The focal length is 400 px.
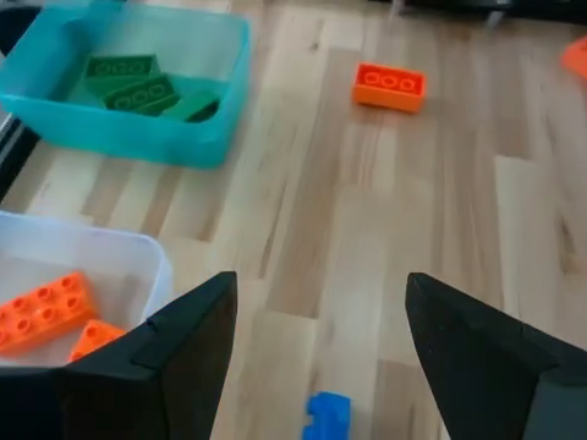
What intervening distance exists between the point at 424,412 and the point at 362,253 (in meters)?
0.116

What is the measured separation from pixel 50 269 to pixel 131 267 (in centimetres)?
6.2

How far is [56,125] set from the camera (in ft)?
1.054

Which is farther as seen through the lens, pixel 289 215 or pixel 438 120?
pixel 438 120

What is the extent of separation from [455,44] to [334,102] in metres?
0.155

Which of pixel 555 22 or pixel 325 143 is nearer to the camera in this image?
pixel 325 143

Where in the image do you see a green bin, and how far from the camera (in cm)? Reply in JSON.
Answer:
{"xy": [204, 73], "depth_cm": 39.4}

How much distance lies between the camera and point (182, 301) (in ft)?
0.276

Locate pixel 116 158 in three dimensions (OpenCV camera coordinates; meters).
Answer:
(-0.156, -0.055, 0.349)

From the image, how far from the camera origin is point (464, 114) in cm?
37.2

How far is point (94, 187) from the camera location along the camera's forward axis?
33.4 centimetres

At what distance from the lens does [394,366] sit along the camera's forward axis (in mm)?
268

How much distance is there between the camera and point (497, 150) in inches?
13.84

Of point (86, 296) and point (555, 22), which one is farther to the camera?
point (555, 22)

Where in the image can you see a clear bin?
[33,264]

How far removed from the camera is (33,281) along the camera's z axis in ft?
0.957

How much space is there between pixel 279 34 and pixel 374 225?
0.803ft

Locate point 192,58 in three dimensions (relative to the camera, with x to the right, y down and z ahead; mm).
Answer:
(-101, -162, 396)

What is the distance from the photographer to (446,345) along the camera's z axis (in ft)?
0.279
